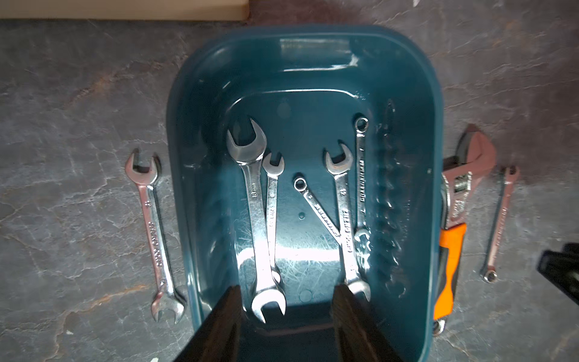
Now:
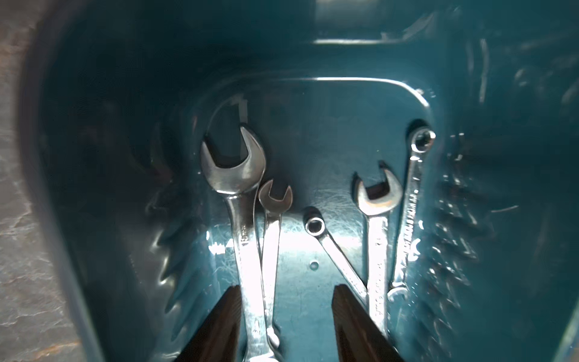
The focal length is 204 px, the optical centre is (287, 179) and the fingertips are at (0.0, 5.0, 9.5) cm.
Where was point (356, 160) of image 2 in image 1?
[323, 140]
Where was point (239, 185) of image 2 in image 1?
[250, 157]
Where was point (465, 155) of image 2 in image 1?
[388, 131]
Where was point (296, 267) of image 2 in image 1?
[289, 218]
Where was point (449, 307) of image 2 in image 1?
[400, 239]
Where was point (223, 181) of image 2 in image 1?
[240, 154]
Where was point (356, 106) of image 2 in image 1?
[320, 105]
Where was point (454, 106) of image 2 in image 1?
[376, 103]
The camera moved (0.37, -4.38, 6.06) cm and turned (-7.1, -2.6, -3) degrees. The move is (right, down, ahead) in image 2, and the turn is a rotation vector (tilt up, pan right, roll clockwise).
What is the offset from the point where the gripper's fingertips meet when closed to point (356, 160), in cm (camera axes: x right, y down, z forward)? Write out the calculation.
Match in image 1: (323, 140)
Lens distortion: small
Corrected for the turn = (323, 140) rotated by (7.1, 2.6, 3) degrees = (337, 115)
Parallax in y = 115 - 160 = -45 px
Pixels from centre = 115 - 179 = -64 px
Depth = (focal length × move down - pixels from centre × move ahead) / parallax = (204 × (-4.38) - (-64) × 6.06) / (-45) = (-893.52 - (-387.84)) / (-45) = -505.68 / (-45) = 11.2 cm
Right of the camera = (x - centre x) × depth / focal length = (356 - 287) × 11.2 / 204 = 3.8 cm
Down from the camera = (y - centre y) × depth / focal length = (160 - 179) × 11.2 / 204 = -1.0 cm
From the fingertips = (right, down, depth) - fingertips = (3.8, -1.0, 11.2) - (0.0, 5.0, 9.5) = (3.8, -6.0, 1.7) cm
Is that point where the fingertips would close? no
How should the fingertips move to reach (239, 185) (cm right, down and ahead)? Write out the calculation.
Match in image 1: (250, 157)
Lens distortion: small
Corrected for the turn = (250, 157) rotated by (7.1, 2.6, 3) degrees = (261, 129)
Parallax in y = 129 - 185 = -56 px
Pixels from centre = 129 - 179 = -50 px
Depth = (focal length × move down - pixels from centre × move ahead) / parallax = (204 × (-4.38) - (-50) × 6.06) / (-56) = (-893.52 - (-303)) / (-56) = -590.52 / (-56) = 10.5 cm
Right of the camera = (x - centre x) × depth / focal length = (239 - 287) × 10.5 / 204 = -2.5 cm
Down from the camera = (y - centre y) × depth / focal length = (185 - 179) × 10.5 / 204 = 0.3 cm
From the fingertips = (right, down, depth) - fingertips = (-2.5, 0.3, 10.5) - (0.0, 5.0, 9.5) = (-2.5, -4.7, 1.0) cm
Is that point where the fingertips would close? no
